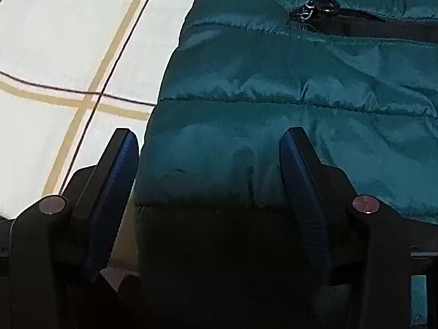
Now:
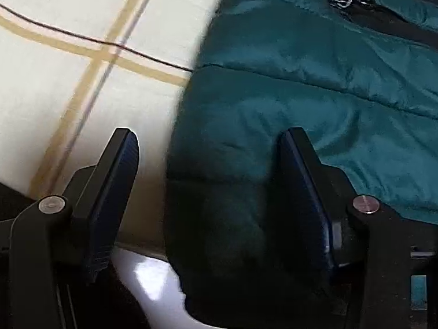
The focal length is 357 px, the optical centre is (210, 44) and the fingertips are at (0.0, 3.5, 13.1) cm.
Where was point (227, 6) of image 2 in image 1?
[181, 42]
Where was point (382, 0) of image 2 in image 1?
[352, 2]
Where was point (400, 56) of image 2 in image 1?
[368, 57]
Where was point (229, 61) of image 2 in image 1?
[179, 93]
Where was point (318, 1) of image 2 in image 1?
[275, 19]
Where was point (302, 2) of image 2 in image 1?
[254, 23]
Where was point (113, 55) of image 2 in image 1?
[95, 103]
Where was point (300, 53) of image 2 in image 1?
[248, 74]
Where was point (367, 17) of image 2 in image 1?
[332, 24]
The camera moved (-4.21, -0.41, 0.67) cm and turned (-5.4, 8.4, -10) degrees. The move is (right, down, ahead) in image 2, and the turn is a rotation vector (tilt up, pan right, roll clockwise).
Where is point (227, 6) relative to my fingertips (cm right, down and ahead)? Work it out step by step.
In image 1: (181, 42)
Lens distortion: small
Without the rotation = (181, 42) rotated by (5.4, -8.4, 10) degrees = (131, -2)
Shift in x = 131 - 227 = -96 px
Pixels from centre = 131 - 210 = -79 px
Depth = (focal length * move right - pixels from centre * move ahead) / shift = (357 * (-4.21) - (-79) * 0.67) / (-96) = (-1502.97 - (-52.93)) / (-96) = -1450.04 / (-96) = 15.1 cm
Right of the camera = (x - centre x) * depth / focal length = (227 - 210) * 15.1 / 357 = 0.7 cm
Down from the camera = (y - centre y) * depth / focal length = (6 - 44) * 15.1 / 357 = -1.6 cm
Offset = (right, down, depth) - fingertips = (0.7, -1.6, 15.1) - (0.0, 3.5, 13.1) = (0.7, -5.1, 2.0) cm
Between the fingers? no
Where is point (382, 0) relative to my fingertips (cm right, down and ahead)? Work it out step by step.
In image 1: (352, 2)
Lens distortion: too large to triangulate
Depth by eye: about 18.3 cm
Right of the camera: about 9.7 cm
Down from the camera: about -2.5 cm
Offset = (right, down, depth) - fingertips = (9.7, -2.5, 18.3) - (0.0, 3.5, 13.1) = (9.7, -6.0, 5.2) cm
Between the fingers? no
